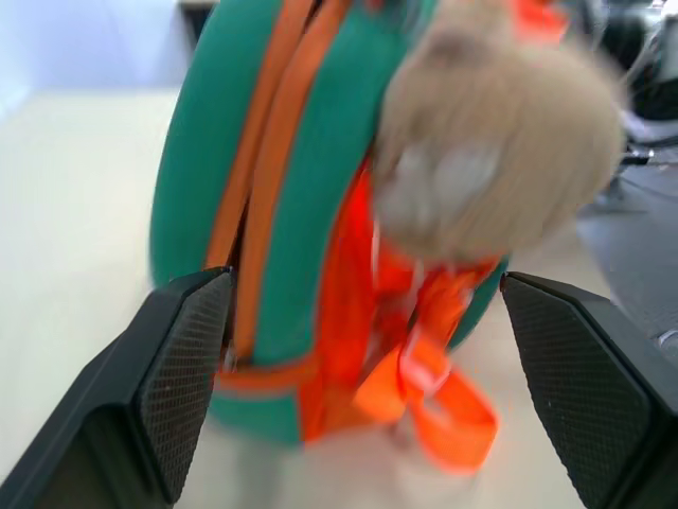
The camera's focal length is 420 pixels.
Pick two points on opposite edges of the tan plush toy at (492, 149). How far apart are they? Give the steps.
True size: about 6.7 cm
Edges: (389, 87), (583, 204)
Apparent size = sqrt((583 - 389)^2 + (204 - 87)^2) = 227 px
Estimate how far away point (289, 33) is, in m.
0.127
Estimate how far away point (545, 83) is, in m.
0.110
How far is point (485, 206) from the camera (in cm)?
11.9
